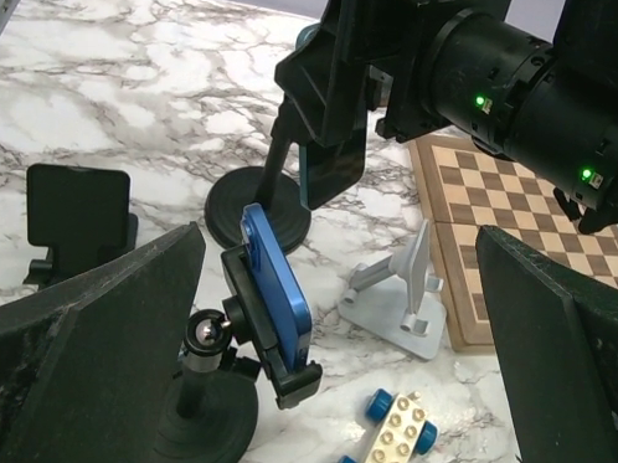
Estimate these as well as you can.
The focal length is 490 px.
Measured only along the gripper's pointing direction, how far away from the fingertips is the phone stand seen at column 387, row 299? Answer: The gripper's remaining advance to be level with the phone stand seen at column 387, row 299 is 14.3 cm.
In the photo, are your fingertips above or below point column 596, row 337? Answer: The fingertips appear above point column 596, row 337 in the photo.
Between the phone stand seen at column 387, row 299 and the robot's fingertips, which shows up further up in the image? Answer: In the image, the robot's fingertips appear further up.
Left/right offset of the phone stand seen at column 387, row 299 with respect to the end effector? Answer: The sideways correction needed to align the end effector with the phone stand seen at column 387, row 299 is 3.6 cm to the right.
